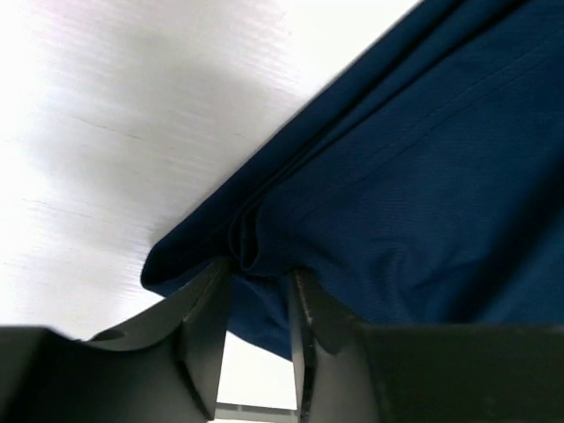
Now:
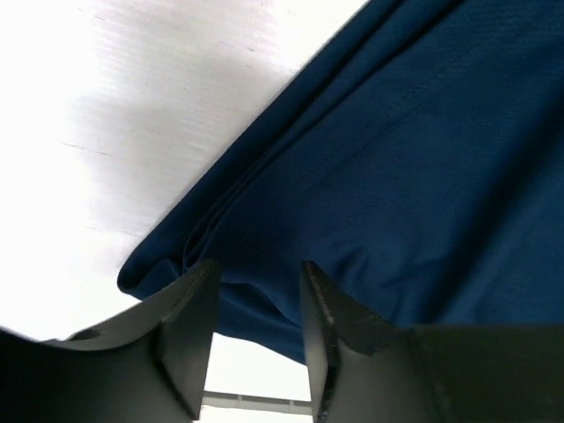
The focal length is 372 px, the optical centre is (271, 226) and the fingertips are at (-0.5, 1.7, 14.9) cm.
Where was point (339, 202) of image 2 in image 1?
[381, 199]
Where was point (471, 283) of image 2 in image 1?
[506, 287]
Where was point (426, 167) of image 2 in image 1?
[477, 163]
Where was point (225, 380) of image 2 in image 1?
[229, 388]
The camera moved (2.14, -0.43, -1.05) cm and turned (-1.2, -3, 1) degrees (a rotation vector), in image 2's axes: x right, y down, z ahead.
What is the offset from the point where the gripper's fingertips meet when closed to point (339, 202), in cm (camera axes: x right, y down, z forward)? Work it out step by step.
Match in image 1: (381, 199)
Lens distortion: small
With the camera's turn undone = (381, 199) rotated by (1.2, 3, -1) degrees = (402, 188)
Parallax in x = 402 - 339 = 63 px
Pixels from centre = 402 - 271 = 131 px
Depth = (focal length * move right - pixels from centre * move ahead) / parallax = (372 * 2.14 - 131 * (-1.05)) / 63 = (796.08 - (-137.55)) / 63 = 933.63 / 63 = 14.8 cm
Right of the camera = (x - centre x) * depth / focal length = (339 - 271) * 14.8 / 372 = 2.7 cm
Down from the camera = (y - centre y) * depth / focal length = (202 - 226) * 14.8 / 372 = -1.0 cm
Offset = (right, down, depth) - fingertips = (2.7, -1.0, 14.8) - (-0.5, 1.7, 14.9) = (3.2, -2.7, -0.1) cm
Would closing now pinch that exact spot? no
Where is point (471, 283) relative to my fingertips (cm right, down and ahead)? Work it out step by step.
Match in image 1: (506, 287)
Lens distortion: small
With the camera's turn undone = (506, 287) rotated by (1.2, 3, -1) degrees = (534, 277)
Parallax in x = 534 - 471 = 63 px
Pixels from centre = 534 - 271 = 263 px
Depth = (focal length * move right - pixels from centre * move ahead) / parallax = (372 * 2.14 - 263 * (-1.05)) / 63 = (796.08 - (-276.15)) / 63 = 1072.23 / 63 = 17.0 cm
Right of the camera ~ 9.3 cm
Down from the camera ~ 2.6 cm
Offset = (right, down, depth) - fingertips = (9.3, 2.6, 17.0) - (-0.5, 1.7, 14.9) = (9.8, 0.9, 2.1) cm
Would closing now pinch that exact spot? no
